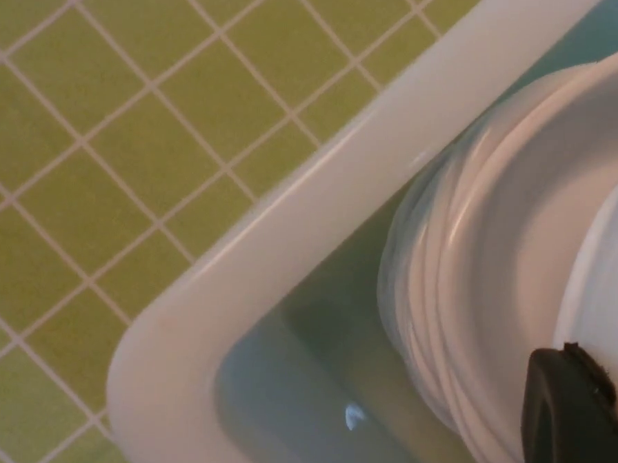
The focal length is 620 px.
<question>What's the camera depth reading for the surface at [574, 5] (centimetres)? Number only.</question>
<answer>14.9</answer>
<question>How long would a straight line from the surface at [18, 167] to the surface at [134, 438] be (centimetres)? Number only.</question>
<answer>16.7</answer>
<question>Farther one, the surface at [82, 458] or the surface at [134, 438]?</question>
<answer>surface at [82, 458]</answer>
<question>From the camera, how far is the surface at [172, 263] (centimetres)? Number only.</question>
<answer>27.3</answer>
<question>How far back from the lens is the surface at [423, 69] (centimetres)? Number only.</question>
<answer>14.6</answer>
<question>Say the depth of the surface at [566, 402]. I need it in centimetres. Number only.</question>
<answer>9.3</answer>
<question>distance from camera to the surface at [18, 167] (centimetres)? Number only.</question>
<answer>26.7</answer>
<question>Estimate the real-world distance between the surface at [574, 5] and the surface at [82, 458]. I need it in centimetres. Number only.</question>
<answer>25.1</answer>
